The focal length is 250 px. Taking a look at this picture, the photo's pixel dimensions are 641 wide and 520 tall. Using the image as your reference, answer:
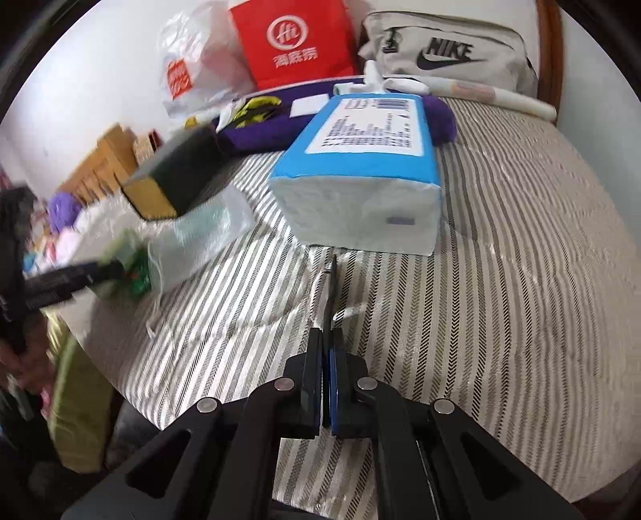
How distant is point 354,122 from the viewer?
0.14 meters

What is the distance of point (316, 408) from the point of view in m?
0.07

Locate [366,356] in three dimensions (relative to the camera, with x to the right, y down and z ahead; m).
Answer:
(0.021, 0.042, 0.118)

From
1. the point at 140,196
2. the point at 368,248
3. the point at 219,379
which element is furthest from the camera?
the point at 140,196

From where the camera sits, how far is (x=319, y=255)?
160mm

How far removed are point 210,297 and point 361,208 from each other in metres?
0.12

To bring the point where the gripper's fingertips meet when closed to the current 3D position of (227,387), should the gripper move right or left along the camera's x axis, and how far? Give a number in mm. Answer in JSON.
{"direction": "left", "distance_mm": 57}

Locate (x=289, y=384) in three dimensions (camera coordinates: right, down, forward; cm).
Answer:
(-1.3, 4.0, 8.1)

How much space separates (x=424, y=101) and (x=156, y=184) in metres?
0.29

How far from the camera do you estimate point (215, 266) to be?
0.575ft

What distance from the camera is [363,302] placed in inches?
5.36

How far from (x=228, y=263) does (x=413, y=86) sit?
0.879 ft

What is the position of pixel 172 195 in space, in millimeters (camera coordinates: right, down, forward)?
(-159, -80, 212)

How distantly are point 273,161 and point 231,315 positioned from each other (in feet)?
0.61

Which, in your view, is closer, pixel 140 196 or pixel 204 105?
pixel 140 196

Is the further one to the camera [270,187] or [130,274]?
[130,274]

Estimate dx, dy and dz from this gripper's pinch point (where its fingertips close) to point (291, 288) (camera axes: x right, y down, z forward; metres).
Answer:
(-0.022, -0.026, 0.021)

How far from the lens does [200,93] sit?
40.3cm

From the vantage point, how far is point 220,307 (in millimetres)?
152

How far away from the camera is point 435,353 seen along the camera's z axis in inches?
4.38

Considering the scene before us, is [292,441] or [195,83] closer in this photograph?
[292,441]

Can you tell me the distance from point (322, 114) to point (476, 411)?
8.65 inches

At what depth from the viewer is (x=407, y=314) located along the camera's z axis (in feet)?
0.41

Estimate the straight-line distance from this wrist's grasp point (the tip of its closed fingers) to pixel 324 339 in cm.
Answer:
1.0

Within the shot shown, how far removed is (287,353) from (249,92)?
60.1 cm

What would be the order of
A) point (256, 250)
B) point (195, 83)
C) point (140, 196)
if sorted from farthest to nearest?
1. point (195, 83)
2. point (140, 196)
3. point (256, 250)

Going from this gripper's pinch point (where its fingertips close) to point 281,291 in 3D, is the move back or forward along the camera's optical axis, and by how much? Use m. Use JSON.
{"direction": "forward", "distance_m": 0.021}
